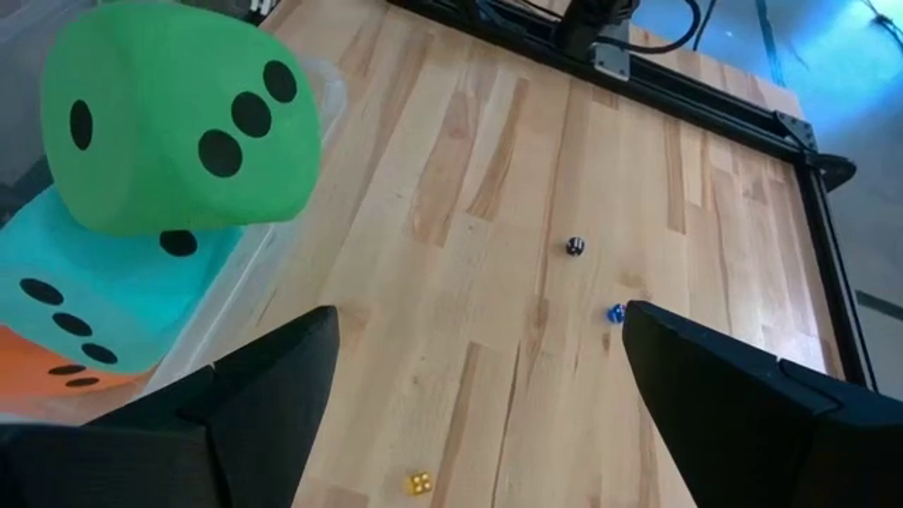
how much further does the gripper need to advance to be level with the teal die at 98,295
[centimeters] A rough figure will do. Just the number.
7
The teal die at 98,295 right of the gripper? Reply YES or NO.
NO
